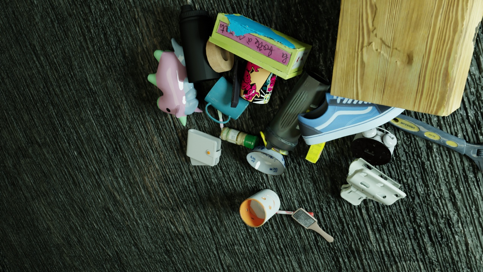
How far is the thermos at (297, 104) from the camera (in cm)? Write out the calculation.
Opposite edges: (318, 75), (269, 148)
Physical size parallel to the image plane ~ 22.3 cm
Size in the image = sqrt((318 - 269)**2 + (148 - 75)**2) = 88 px
Focal length ~ 350 px
Distance = focal length * physical size / size in the image = 350 * 22.3 / 88 = 88.7 cm
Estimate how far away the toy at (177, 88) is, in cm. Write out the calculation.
Opposite edges: (159, 49), (184, 126)
Physical size parallel to the image plane ~ 23.2 cm
Size in the image = sqrt((184 - 159)**2 + (126 - 49)**2) = 81 px
Distance = focal length * physical size / size in the image = 350 * 23.2 / 81 = 100.2 cm
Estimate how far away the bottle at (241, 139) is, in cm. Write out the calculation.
Opposite edges: (220, 132), (258, 144)
Physical size parallel to the image plane ~ 11.3 cm
Size in the image = sqrt((258 - 220)**2 + (144 - 132)**2) = 40 px
Distance = focal length * physical size / size in the image = 350 * 11.3 / 40 = 98.9 cm
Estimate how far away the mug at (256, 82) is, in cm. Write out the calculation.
Opposite edges: (260, 67), (249, 101)
Physical size parallel to the image plane ~ 9.5 cm
Size in the image = sqrt((260 - 249)**2 + (101 - 67)**2) = 36 px
Distance = focal length * physical size / size in the image = 350 * 9.5 / 36 = 92.4 cm
